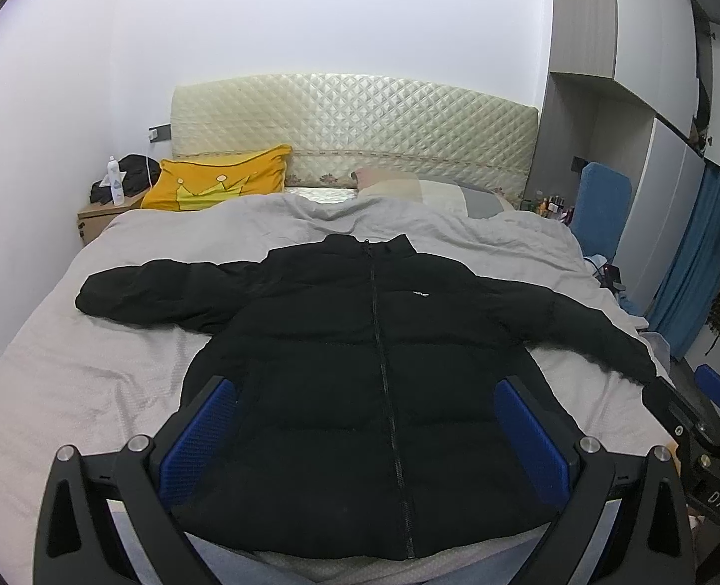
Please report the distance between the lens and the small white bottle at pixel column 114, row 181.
I'd say 93 centimeters.
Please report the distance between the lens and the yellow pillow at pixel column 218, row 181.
I'd say 106 centimeters.
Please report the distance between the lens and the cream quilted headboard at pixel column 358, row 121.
I'd say 116 centimeters.
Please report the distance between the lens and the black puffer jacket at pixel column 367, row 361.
I'd say 45 centimeters.
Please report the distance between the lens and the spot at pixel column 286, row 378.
I'd say 41 centimeters.
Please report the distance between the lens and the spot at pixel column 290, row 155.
I'd say 121 centimeters.
